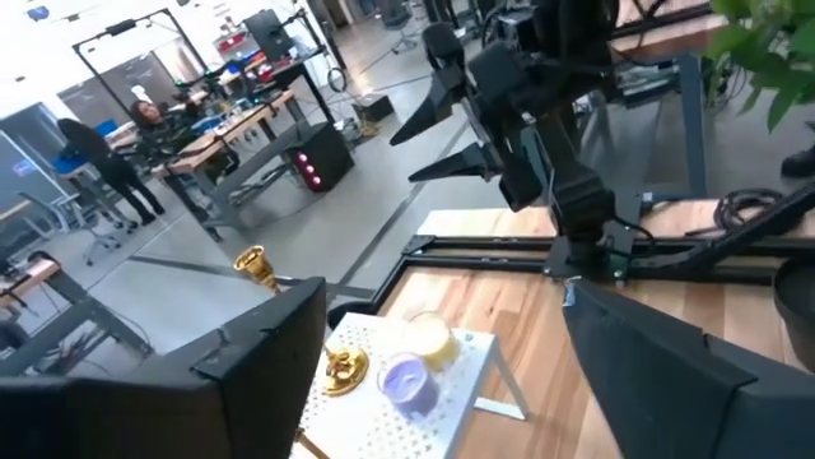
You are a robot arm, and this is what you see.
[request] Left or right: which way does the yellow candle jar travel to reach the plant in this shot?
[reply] Right
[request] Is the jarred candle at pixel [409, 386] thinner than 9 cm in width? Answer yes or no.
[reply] Yes
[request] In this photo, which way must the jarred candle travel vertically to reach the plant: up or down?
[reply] Up
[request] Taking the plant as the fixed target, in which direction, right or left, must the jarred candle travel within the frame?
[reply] Right
